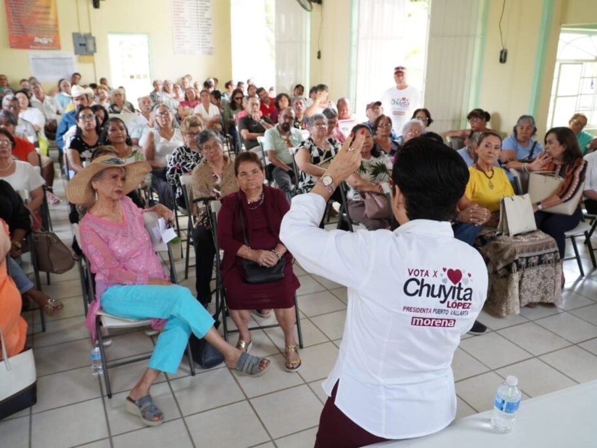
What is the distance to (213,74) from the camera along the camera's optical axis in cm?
1216

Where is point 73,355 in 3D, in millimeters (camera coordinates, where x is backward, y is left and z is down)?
(-2859, 1284, 749)

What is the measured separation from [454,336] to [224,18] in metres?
12.0

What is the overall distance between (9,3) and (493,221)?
10368 millimetres

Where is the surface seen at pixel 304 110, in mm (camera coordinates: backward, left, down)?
(-6863, -85, -1557)

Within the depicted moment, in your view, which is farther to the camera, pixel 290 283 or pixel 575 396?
pixel 290 283

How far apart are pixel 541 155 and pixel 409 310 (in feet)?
11.3

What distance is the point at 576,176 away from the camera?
3691mm

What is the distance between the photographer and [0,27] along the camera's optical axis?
9891 millimetres

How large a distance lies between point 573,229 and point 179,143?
3.68m

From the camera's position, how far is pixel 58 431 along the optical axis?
227cm

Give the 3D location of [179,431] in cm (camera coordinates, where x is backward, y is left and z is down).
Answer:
(-228, 54, 94)

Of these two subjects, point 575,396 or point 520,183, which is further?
point 520,183

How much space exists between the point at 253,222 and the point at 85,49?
9552 mm

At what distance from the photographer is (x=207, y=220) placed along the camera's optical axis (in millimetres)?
3303

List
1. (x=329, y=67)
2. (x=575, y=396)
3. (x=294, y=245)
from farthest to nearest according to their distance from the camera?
(x=329, y=67) → (x=575, y=396) → (x=294, y=245)

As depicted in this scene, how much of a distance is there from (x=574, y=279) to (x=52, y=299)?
383cm

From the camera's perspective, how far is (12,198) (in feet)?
10.4

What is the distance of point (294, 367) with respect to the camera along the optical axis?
2.73 meters

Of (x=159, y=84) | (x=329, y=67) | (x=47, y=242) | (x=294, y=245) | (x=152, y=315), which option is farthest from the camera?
(x=159, y=84)

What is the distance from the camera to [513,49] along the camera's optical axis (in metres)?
5.47

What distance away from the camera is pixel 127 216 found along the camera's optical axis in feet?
8.80
